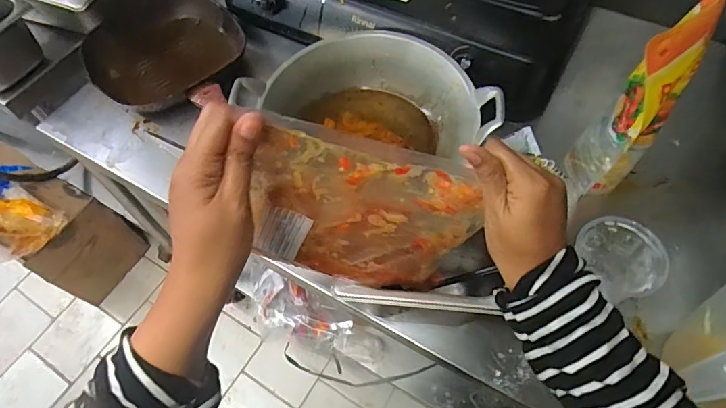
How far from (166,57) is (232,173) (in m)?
0.636

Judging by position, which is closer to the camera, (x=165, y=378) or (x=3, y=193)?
(x=165, y=378)

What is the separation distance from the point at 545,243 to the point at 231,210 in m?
0.217

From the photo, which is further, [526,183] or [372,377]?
[372,377]

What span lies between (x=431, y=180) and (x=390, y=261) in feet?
0.315

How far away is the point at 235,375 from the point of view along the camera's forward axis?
135.7 cm

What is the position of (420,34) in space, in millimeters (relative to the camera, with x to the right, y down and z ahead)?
(85, -253, 675)

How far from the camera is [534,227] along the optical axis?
1.050 feet

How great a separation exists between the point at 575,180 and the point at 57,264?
1.306 metres

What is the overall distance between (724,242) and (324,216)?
582mm

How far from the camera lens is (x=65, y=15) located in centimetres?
77.9

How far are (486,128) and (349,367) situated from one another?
874 millimetres

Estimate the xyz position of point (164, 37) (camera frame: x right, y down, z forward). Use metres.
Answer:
(-0.355, -0.298, 0.810)

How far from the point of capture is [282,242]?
14.68 inches

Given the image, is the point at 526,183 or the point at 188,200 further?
the point at 526,183

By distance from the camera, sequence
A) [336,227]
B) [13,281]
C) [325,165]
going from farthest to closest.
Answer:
[13,281] → [336,227] → [325,165]

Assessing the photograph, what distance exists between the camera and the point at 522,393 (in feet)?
1.624

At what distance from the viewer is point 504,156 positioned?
1.081ft

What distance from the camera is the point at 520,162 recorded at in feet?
1.065

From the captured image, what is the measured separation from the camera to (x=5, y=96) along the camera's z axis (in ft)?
2.499

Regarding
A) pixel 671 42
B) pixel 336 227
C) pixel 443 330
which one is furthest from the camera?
pixel 443 330

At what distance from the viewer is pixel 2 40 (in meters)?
0.719

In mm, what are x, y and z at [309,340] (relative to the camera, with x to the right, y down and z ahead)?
(-142, 363, 1200)
